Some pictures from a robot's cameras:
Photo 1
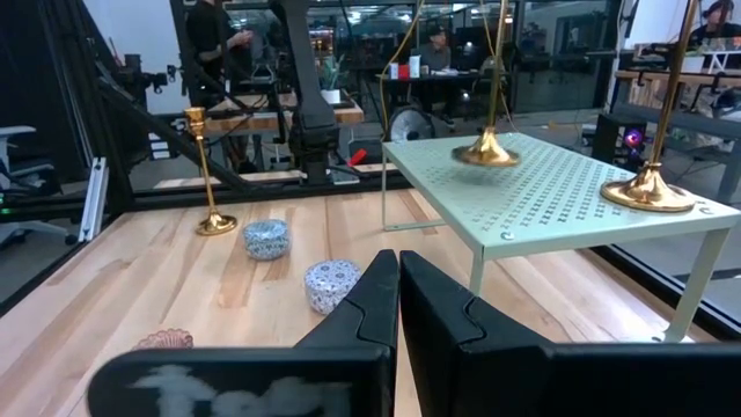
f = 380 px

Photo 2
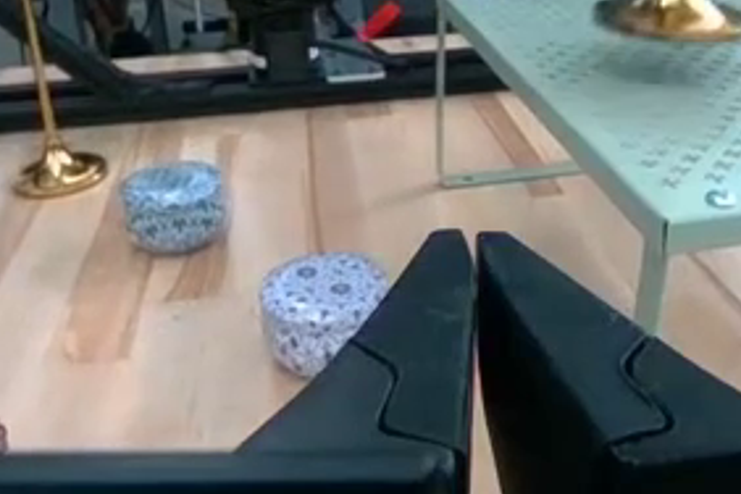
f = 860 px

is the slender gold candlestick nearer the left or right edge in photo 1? left
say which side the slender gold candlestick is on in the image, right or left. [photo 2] left
